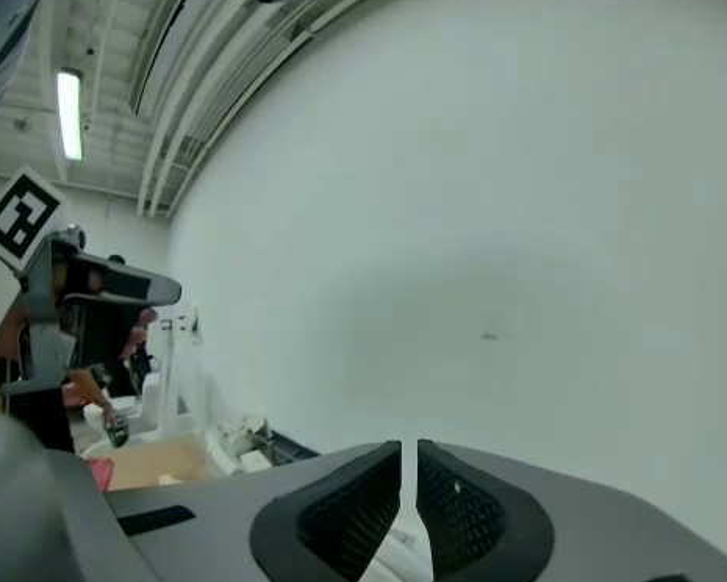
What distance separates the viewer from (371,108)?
0.61m

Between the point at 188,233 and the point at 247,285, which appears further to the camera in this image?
the point at 188,233

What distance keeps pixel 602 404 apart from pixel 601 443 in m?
0.06

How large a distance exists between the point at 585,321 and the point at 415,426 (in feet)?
1.12

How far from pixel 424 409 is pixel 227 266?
1073 millimetres

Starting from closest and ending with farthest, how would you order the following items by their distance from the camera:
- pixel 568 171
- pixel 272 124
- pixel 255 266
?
pixel 568 171
pixel 255 266
pixel 272 124

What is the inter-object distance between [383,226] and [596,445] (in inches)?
21.74

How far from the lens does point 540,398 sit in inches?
10.47

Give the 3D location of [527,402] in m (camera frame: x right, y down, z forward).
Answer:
(0.245, 0.163, 0.276)

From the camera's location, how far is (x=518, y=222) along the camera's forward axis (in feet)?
1.09

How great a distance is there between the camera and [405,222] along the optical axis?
1.550ft

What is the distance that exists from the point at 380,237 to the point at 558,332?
1.251ft

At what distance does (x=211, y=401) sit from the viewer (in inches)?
43.58

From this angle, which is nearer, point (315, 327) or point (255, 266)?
point (315, 327)

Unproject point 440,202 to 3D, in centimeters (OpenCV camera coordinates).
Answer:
(14.1, -17.2, 43.0)

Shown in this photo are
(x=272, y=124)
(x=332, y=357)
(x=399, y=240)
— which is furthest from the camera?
(x=272, y=124)

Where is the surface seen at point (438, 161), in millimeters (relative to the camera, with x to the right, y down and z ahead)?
(143, -266, 446)

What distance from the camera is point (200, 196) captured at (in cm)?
170.5

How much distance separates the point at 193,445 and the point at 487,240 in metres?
1.03

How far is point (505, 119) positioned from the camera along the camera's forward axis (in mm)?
366

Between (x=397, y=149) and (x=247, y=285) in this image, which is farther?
(x=247, y=285)

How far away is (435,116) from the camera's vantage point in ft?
1.54

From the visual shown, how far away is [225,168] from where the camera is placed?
4.571ft
